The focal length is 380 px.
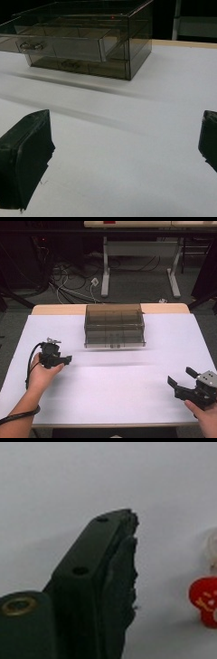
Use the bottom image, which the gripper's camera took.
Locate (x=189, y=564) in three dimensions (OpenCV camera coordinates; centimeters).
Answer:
(2.8, 0.5, 12.8)

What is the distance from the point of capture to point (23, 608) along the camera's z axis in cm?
7.6

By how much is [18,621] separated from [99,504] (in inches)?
2.90

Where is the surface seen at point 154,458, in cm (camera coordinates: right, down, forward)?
(1.7, -3.4, 14.2)

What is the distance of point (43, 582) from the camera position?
0.132 meters

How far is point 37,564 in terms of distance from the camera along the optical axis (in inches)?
5.29

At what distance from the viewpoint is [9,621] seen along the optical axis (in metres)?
0.073

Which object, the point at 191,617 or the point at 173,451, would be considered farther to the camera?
the point at 173,451

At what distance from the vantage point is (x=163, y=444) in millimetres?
144

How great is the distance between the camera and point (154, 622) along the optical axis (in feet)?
0.404

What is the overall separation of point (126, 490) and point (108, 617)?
68 millimetres

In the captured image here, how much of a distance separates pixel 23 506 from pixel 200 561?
0.210 ft

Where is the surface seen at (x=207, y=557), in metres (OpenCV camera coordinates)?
(0.034, 0.003, 0.127)

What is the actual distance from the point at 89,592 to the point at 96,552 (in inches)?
0.47

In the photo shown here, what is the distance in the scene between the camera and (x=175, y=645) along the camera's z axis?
0.120m

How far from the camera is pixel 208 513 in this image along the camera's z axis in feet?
0.435

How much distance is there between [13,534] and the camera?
139mm

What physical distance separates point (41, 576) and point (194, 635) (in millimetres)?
53
